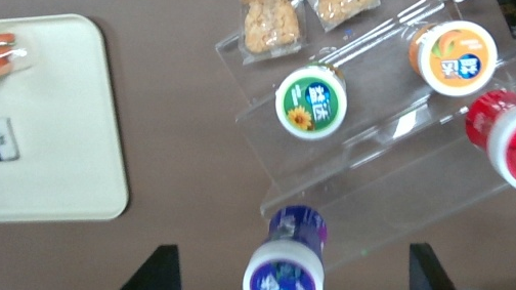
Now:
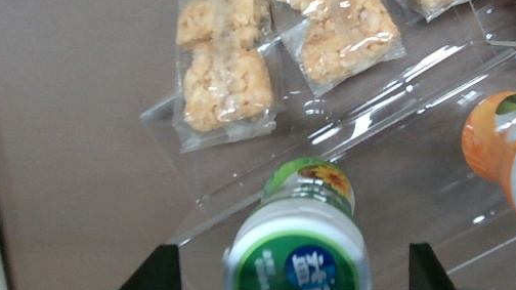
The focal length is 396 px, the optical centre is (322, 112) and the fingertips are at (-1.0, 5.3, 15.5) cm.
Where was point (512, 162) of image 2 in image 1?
[417, 49]
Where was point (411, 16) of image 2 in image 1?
out of view
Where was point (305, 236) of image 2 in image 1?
[315, 78]
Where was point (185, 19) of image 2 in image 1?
out of view
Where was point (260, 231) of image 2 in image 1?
[293, 75]
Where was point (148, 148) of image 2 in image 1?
[219, 67]
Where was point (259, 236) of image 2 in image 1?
[293, 78]
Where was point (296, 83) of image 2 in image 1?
[314, 24]
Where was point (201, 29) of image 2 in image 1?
out of view
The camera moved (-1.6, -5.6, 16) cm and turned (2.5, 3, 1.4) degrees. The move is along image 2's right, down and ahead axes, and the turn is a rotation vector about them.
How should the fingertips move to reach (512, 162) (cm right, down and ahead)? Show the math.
Match in image 1: (417, 49)
Lens distortion: small
Corrected for the turn = (417, 49) rotated by (-2.5, -3, -1.4) degrees = (393, 65)
Parallax in x = 393 - 512 = -119 px
Pixels from centre = 393 - 322 = 71 px
Depth = (focal length * move right - pixels from centre * move ahead) / parallax = (396 * (-1.6) - 71 * 16) / (-119) = (-633.6 - 1136) / (-119) = -1769.6 / (-119) = 14.9 cm
Right of the camera = (x - centre x) * depth / focal length = (512 - 322) * 14.9 / 396 = 7.1 cm
Down from the camera = (y - centre y) * depth / focal length = (162 - 112) * 14.9 / 396 = 1.9 cm
Offset = (right, down, depth) - fingertips = (7.1, 1.9, 14.9) - (-1.0, 5.3, 15.5) = (8.1, -3.4, -0.6) cm
If I closed now, would that point be between the fingertips? no
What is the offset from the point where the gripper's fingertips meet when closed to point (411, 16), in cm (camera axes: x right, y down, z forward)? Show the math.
Match in image 1: out of view, so can't triangulate
Depth by eye ≈ 27.9 cm
Right of the camera = (x - centre x) * depth / focal length = (411 - 322) * 27.9 / 396 = 6.3 cm
Down from the camera = (y - centre y) * depth / focal length = (16 - 112) * 27.9 / 396 = -6.8 cm
Offset = (right, down, depth) - fingertips = (6.3, -6.8, 27.9) - (-1.0, 5.3, 15.5) = (7.3, -12.1, 12.4) cm
If I closed now, would that point be between the fingertips? no
